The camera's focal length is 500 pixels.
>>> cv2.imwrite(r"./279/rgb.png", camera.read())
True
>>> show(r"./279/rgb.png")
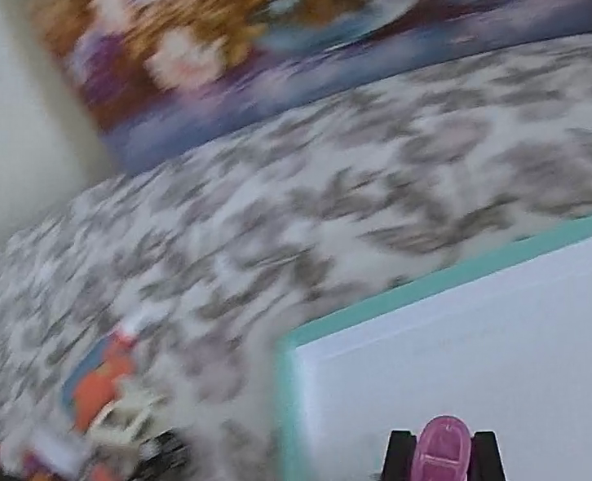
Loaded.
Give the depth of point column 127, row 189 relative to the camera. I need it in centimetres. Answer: 57.2 centimeters.
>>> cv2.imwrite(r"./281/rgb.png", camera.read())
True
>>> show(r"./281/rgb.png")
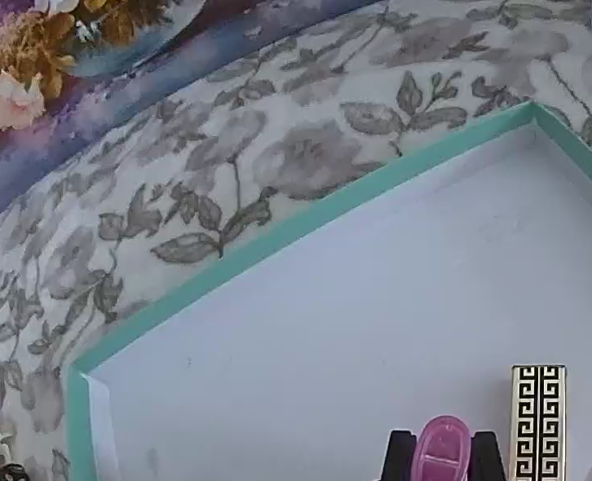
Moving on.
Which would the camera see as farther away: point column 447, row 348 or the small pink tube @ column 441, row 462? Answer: Point column 447, row 348.
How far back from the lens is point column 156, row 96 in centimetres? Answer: 46.4 centimeters.
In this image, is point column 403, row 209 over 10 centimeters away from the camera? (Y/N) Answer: Y.
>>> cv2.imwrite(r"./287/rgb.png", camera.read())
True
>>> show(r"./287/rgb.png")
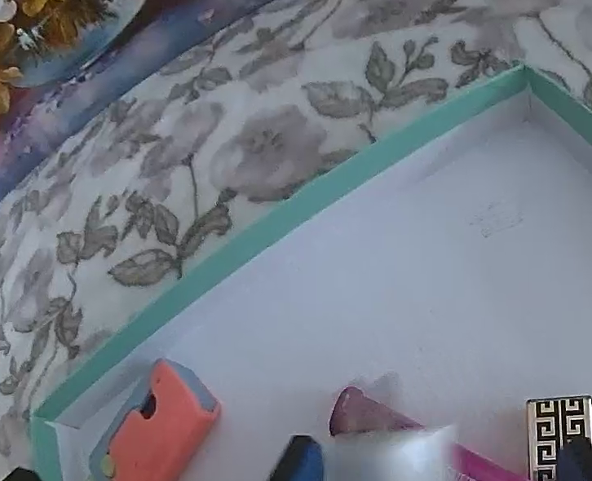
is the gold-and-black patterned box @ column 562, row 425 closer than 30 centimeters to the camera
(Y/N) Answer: Y.
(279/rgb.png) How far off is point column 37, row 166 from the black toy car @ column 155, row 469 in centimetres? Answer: 58.3 centimeters.
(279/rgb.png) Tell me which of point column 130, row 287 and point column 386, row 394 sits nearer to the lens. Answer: Point column 386, row 394.
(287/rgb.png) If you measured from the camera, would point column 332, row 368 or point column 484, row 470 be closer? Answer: Point column 484, row 470.
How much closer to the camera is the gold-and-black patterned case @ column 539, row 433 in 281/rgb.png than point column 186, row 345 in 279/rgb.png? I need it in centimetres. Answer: 20.1 centimeters.
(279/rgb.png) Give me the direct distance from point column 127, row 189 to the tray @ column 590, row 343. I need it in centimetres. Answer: 51.3 centimeters.
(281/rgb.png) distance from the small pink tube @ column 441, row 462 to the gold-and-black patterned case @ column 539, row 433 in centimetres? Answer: 7.2 centimeters.
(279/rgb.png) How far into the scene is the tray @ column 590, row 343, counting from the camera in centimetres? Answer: 20.3 centimeters.
